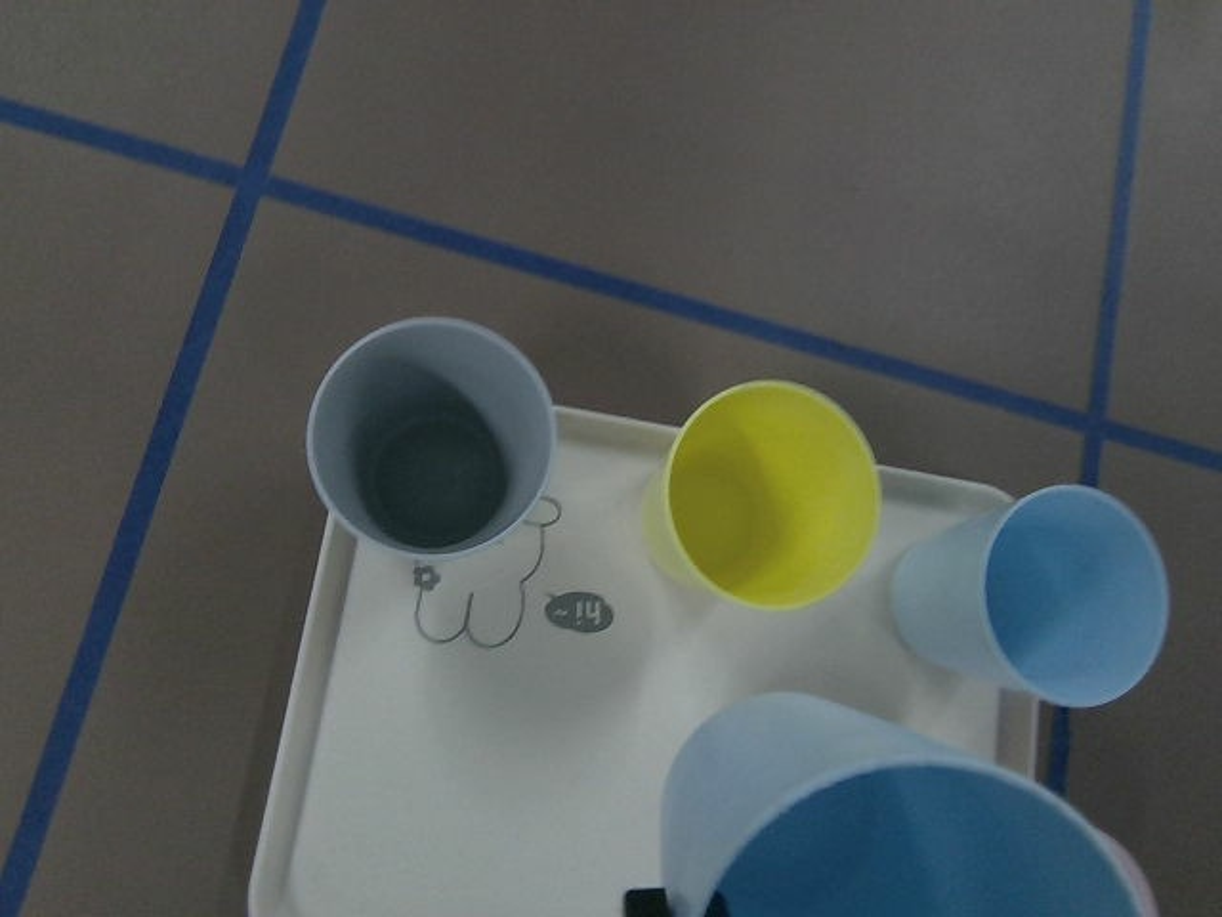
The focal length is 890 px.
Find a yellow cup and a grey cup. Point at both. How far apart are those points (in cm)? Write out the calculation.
Yellow cup: at (760, 501), depth: about 37.5 cm
Grey cup: at (430, 430), depth: about 36.0 cm
Gap across the image: about 14.0 cm
Depth gap = 37.5 - 36.0 = 1.5 cm
Total distance = sqrt(gap across the image^2 + depth gap^2) = sqrt(14.0^2 + 1.5^2) = 14.1 cm
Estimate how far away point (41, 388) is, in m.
0.338
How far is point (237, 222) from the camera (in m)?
0.364
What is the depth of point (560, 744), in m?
0.351
